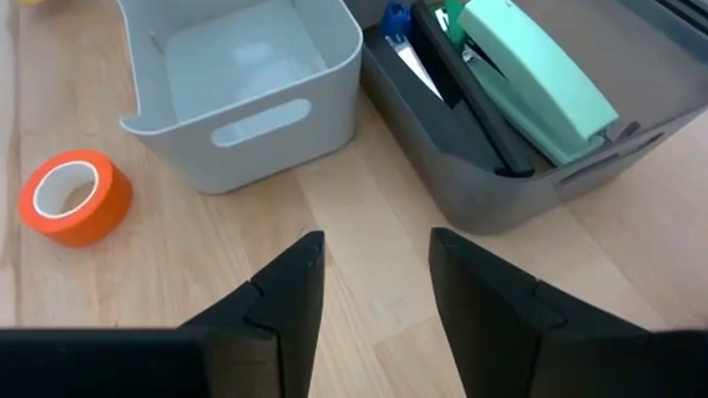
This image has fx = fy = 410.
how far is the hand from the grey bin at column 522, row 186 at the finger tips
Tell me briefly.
9.1 cm from the fingertips.
